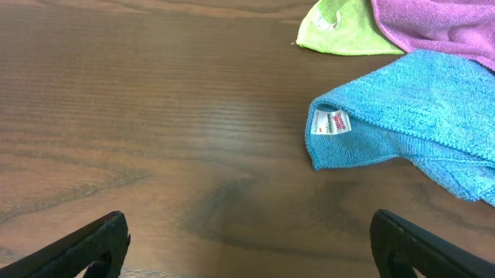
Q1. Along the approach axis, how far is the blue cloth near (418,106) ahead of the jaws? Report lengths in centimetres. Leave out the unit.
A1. 11.8

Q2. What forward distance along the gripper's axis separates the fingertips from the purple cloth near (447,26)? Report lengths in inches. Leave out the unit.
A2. 7.2

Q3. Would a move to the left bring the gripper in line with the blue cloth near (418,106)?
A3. No.

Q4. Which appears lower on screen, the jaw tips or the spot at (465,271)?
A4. The spot at (465,271).

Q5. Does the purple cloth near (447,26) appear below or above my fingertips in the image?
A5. Above.

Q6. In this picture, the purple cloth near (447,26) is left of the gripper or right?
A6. right

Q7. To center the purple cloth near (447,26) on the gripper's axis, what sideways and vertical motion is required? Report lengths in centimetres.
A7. right: 18.8, up: 7.0

